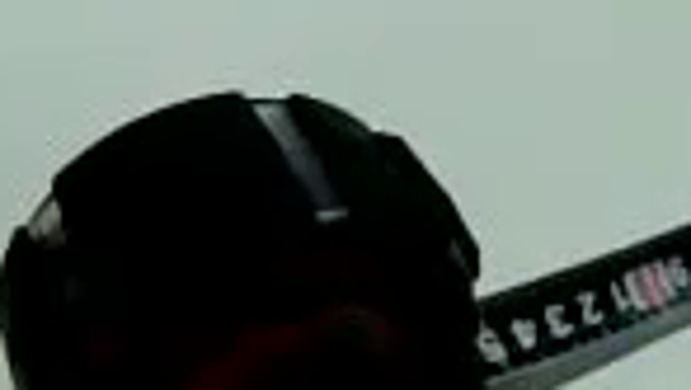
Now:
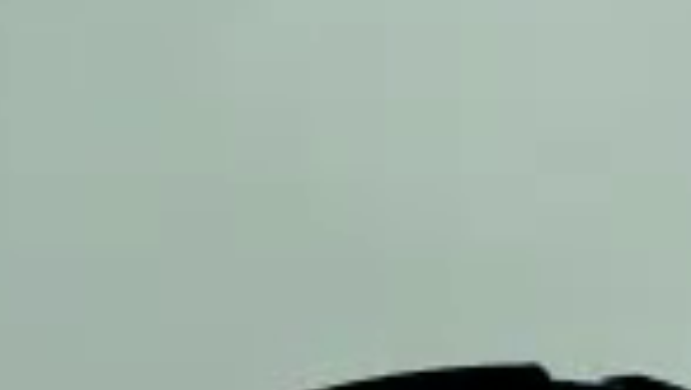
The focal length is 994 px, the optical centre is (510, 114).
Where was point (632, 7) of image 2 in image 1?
out of view
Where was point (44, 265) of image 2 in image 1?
out of view
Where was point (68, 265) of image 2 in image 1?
out of view
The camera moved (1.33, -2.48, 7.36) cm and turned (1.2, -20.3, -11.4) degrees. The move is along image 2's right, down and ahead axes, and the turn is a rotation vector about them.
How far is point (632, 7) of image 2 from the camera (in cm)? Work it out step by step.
Match in image 1: out of view, so can't triangulate
Depth by eye ≈ 30.3 cm
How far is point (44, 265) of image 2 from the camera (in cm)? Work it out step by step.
Match in image 1: out of view, so can't triangulate
Depth by eye ≈ 19.3 cm
